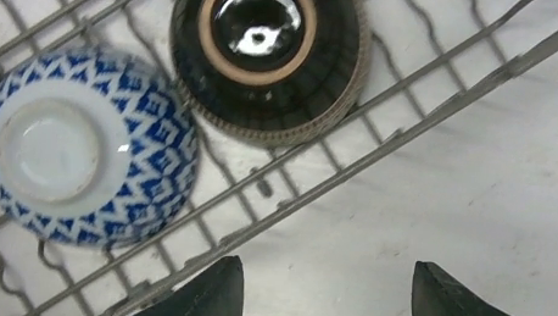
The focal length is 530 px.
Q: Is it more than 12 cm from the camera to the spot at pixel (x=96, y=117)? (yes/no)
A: Yes.
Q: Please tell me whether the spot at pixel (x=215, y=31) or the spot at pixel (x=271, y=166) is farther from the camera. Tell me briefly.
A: The spot at pixel (x=271, y=166).
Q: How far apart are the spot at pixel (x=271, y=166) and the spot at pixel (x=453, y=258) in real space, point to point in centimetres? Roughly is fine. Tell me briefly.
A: The distance is about 12 cm.
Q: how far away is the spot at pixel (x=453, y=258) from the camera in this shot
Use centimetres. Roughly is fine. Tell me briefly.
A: Somewhere near 30 cm.
